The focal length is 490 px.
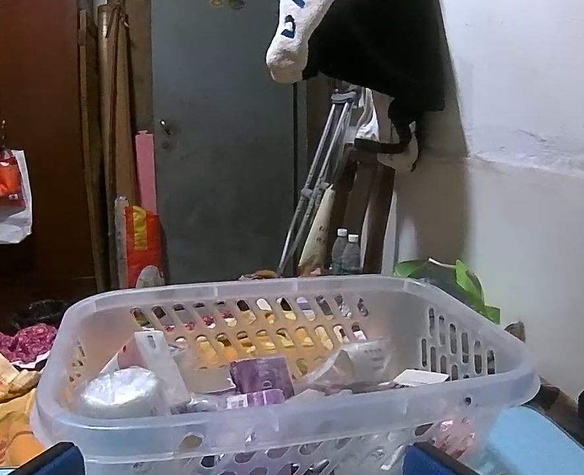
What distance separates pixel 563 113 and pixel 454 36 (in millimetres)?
452

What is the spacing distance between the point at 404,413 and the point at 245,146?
2491 millimetres

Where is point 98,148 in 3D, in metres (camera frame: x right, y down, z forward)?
(-0.944, -0.474, 2.314)

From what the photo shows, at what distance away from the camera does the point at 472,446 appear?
278 mm

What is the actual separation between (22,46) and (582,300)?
2.305 metres

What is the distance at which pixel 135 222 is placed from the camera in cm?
240.8

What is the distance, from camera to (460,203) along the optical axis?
124.5 centimetres

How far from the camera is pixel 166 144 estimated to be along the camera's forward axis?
2.508 m

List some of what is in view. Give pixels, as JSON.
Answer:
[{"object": "clear slotted plastic basket", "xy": [475, 388]}, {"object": "purple box", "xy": [261, 378]}]

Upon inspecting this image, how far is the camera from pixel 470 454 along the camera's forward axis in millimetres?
280

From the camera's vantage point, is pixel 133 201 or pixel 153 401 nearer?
pixel 153 401

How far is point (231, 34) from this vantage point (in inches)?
97.47

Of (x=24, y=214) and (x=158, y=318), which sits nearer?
(x=158, y=318)

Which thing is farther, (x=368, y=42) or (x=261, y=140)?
(x=261, y=140)

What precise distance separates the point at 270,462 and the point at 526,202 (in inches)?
37.10

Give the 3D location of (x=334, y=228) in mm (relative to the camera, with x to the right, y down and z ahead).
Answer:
(159, -36, 1838)

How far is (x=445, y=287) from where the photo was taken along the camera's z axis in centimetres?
85.4

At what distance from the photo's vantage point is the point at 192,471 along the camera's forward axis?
21.8cm
